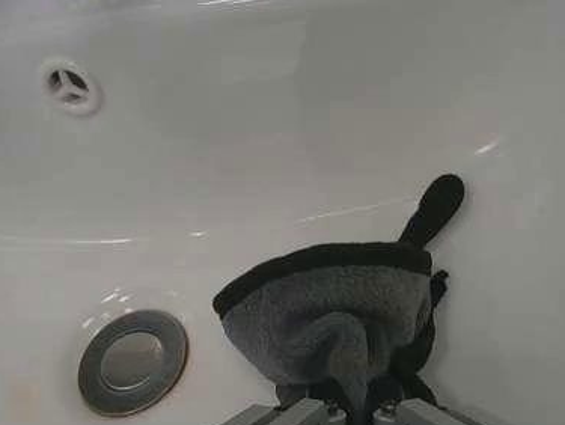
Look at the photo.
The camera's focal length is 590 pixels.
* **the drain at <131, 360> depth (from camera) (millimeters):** 300
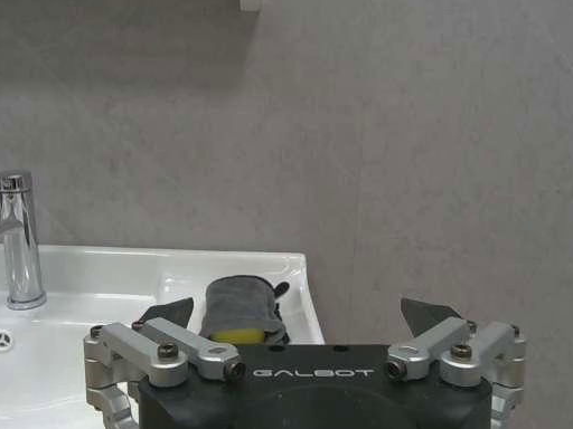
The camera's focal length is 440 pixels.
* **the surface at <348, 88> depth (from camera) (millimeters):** 669
